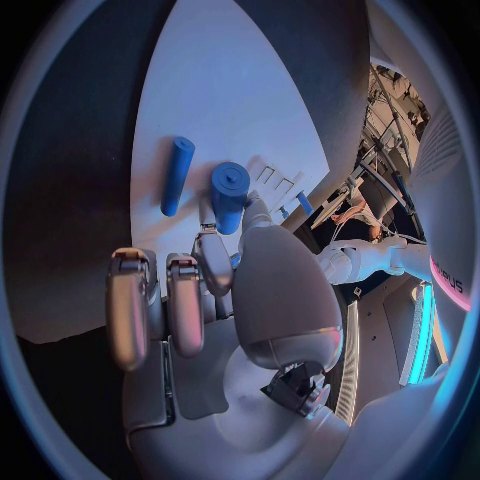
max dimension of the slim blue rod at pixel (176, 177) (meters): 0.05
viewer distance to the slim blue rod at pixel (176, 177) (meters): 0.08
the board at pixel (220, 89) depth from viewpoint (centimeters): 6
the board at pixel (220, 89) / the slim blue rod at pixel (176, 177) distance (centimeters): 5
